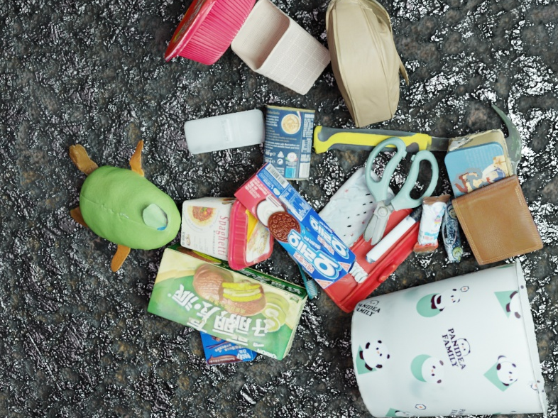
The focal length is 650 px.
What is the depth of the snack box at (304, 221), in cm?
99.8
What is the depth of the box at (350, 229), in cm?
105.9
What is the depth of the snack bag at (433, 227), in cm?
99.5
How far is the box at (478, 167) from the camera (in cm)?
97.5
